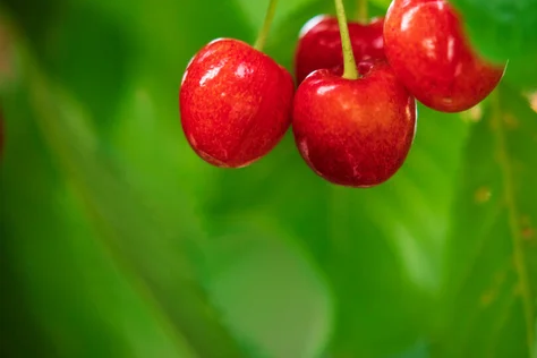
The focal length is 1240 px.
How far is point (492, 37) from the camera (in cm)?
18.0
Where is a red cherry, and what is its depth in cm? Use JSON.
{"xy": [235, 103], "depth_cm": 22.5}
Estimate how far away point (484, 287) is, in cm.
31.4
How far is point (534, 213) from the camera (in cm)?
31.5
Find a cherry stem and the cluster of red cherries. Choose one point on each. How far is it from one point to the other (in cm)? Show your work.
Cherry stem: at (340, 8), depth ≈ 22.6 cm
Cluster of red cherries: at (334, 100), depth ≈ 21.9 cm
Gap across the image ≈ 1.7 cm
Depth gap = 22.6 - 21.9 = 0.7 cm
Straight-line distance = √(gap across the image² + depth gap²) = √(1.7² + 0.7²) = 1.8 cm
